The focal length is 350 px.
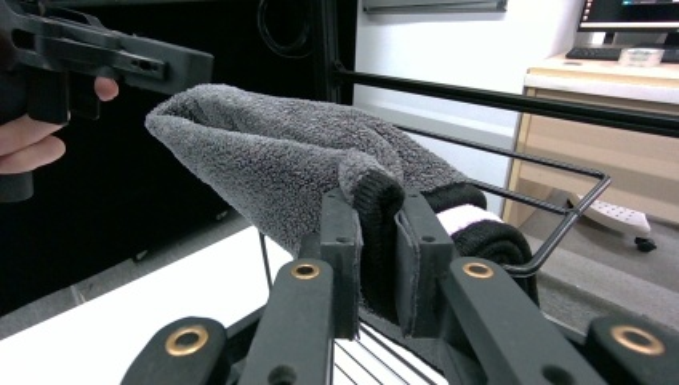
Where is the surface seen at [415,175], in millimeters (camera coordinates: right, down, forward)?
(24, -5, 110)

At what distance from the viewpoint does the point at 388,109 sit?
1.652m

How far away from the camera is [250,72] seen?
4.640 feet

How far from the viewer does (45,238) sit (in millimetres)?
1208

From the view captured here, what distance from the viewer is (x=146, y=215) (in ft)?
4.620

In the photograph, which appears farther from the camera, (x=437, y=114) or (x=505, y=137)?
(x=437, y=114)

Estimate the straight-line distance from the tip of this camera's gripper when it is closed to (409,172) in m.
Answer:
0.019

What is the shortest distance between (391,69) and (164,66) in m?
1.493

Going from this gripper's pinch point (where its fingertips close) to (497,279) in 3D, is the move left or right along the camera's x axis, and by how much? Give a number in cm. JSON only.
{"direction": "right", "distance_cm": 2.1}

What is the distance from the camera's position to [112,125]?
1.215m

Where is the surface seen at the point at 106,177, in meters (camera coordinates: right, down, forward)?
(-0.845, -0.054, 1.257)

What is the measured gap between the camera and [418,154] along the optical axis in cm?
11.3

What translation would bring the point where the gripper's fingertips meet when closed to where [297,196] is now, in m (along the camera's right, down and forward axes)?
(-0.022, -0.005, 0.001)

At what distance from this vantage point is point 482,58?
1263 millimetres

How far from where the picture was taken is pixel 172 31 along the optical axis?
1160mm

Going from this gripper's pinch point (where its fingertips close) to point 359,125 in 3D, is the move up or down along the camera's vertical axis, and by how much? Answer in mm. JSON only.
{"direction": "up", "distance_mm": 29}

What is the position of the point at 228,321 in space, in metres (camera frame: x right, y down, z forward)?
(-0.142, 0.166, 0.445)

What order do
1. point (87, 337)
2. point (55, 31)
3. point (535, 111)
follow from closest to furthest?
point (55, 31)
point (87, 337)
point (535, 111)

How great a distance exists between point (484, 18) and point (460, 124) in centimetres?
39.6

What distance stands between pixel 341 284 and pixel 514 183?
1494 millimetres

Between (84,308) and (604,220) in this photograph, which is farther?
(604,220)

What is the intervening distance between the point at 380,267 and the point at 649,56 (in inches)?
54.70

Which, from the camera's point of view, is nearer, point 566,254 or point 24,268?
point 24,268

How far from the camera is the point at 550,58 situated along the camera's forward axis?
1.261m

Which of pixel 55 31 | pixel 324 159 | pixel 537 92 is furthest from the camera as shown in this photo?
pixel 537 92

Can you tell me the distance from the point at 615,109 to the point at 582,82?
0.318m

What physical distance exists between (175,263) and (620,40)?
174.1 centimetres
